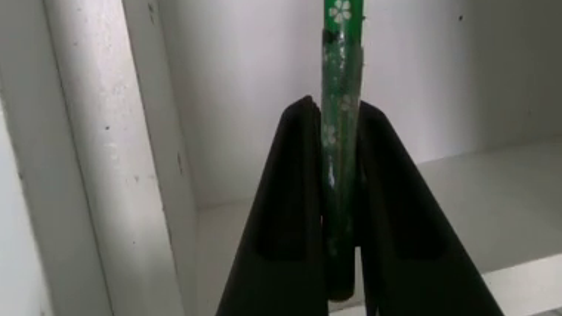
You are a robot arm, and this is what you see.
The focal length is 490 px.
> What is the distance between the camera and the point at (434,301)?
Approx. 7.3cm
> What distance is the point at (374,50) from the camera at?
Approx. 26.0cm
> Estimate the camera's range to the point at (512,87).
Approx. 27.2cm
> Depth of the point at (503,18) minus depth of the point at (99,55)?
Approx. 15.0cm
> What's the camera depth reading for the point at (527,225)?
Approx. 17.2cm
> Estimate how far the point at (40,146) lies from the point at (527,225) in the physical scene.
Approx. 15.8cm
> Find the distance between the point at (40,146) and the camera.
Approx. 9.6cm
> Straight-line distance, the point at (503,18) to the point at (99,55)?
Approx. 23.4cm
